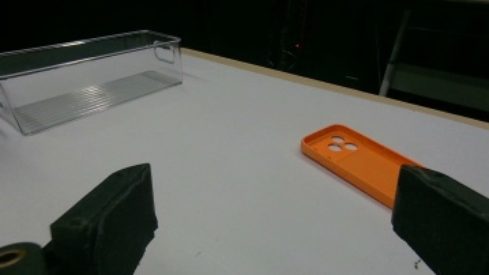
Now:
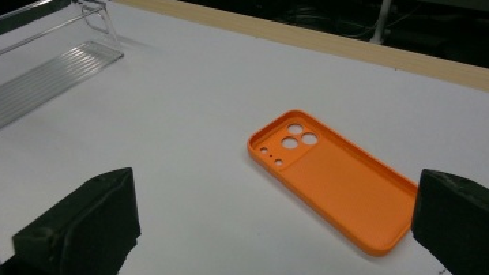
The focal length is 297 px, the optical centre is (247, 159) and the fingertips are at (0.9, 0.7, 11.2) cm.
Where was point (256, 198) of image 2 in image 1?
[312, 180]
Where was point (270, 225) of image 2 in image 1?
[326, 198]
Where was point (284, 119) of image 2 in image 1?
[329, 130]
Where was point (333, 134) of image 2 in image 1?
[372, 142]
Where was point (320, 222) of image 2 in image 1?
[369, 200]
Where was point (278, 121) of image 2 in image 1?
[325, 130]
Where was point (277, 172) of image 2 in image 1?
[331, 162]
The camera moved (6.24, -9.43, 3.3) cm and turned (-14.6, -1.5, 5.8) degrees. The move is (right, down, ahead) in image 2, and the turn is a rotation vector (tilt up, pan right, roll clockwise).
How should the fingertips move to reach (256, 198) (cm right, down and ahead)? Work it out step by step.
Match in image 1: (312, 180)
Lens distortion: small
Corrected for the turn = (312, 180) rotated by (14.6, 1.5, -5.8) degrees = (319, 96)
Parallax in y = 96 - 198 = -102 px
Pixels from centre = 96 - 159 = -63 px
Depth = (focal length * move down - pixels from centre * move ahead) / parallax = (297 * (-9.43) - (-63) * 3.3) / (-102) = (-2800.71 - (-207.9)) / (-102) = -2592.81 / (-102) = 25.4 cm
Right of the camera = (x - centre x) * depth / focal length = (256 - 247) * 25.4 / 297 = 0.8 cm
Down from the camera = (y - centre y) * depth / focal length = (198 - 159) * 25.4 / 297 = 3.3 cm
From the fingertips = (right, down, depth) - fingertips = (0.8, 3.3, 25.4) - (0.9, 0.7, 11.2) = (-0.1, 2.6, 14.2) cm
If I closed now, would that point be between the fingertips? no
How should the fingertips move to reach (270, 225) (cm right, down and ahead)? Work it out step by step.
Match in image 1: (326, 198)
Lens distortion: small
Corrected for the turn = (326, 198) rotated by (14.6, 1.5, -5.8) degrees = (334, 113)
Parallax in y = 113 - 225 = -112 px
Pixels from centre = 113 - 159 = -46 px
Depth = (focal length * move down - pixels from centre * move ahead) / parallax = (297 * (-9.43) - (-46) * 3.3) / (-112) = (-2800.71 - (-151.8)) / (-112) = -2648.91 / (-112) = 23.7 cm
Right of the camera = (x - centre x) * depth / focal length = (270 - 247) * 23.7 / 297 = 1.8 cm
Down from the camera = (y - centre y) * depth / focal length = (225 - 159) * 23.7 / 297 = 5.3 cm
From the fingertips = (right, down, depth) - fingertips = (1.8, 5.3, 23.7) - (0.9, 0.7, 11.2) = (0.9, 4.6, 12.5) cm
If I closed now, would that point be between the fingertips? no
